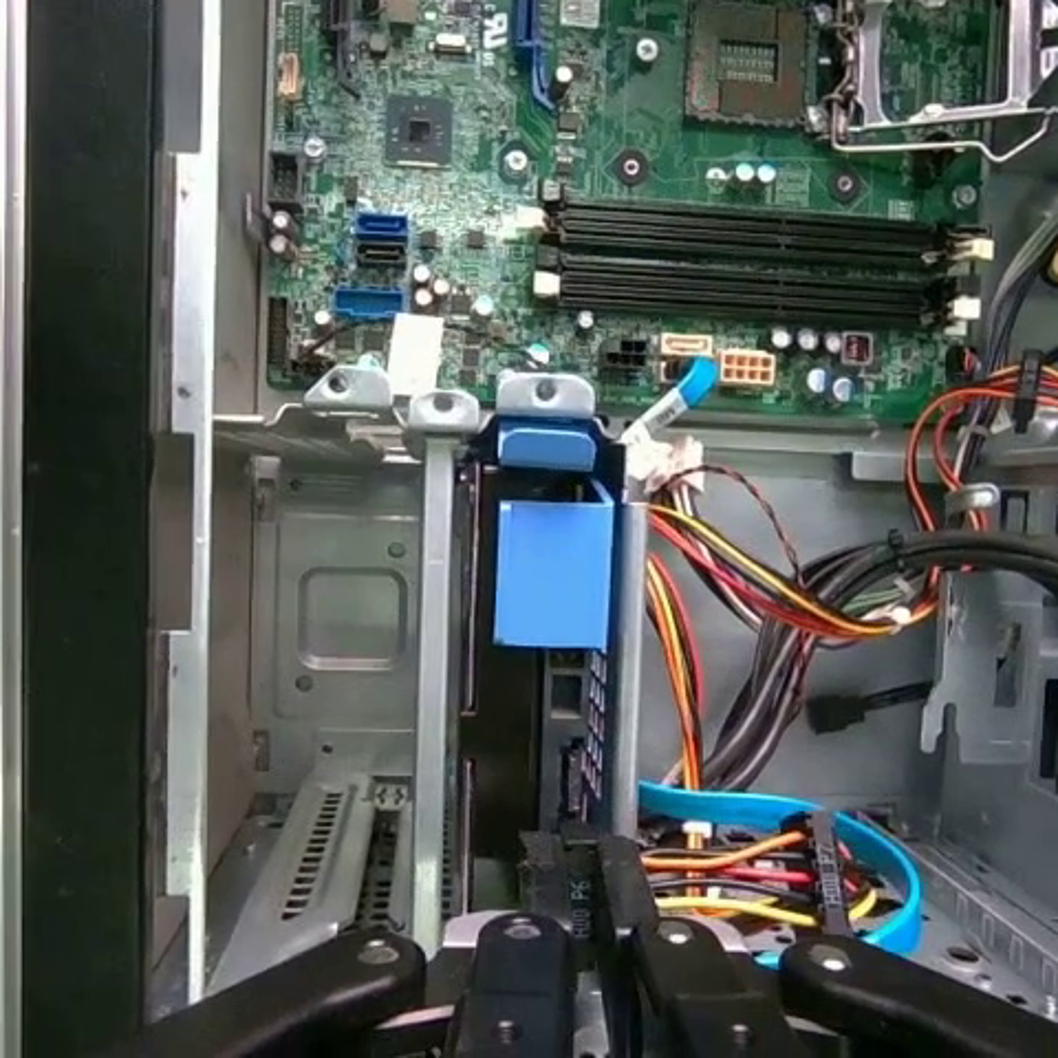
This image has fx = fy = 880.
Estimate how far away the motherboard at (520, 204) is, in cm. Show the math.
Physical span ≈ 24.6 cm
Edges: (267, 199), (974, 213)
Span in pixels = √((974 − 267)² + (213 − 199)²) = 707 px
Depth = focal length × physical span / span in pixels = 880 × 24.6 / 707 = 30.6 cm
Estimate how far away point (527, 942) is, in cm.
11.1
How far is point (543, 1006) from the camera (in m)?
0.094
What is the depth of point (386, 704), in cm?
31.6
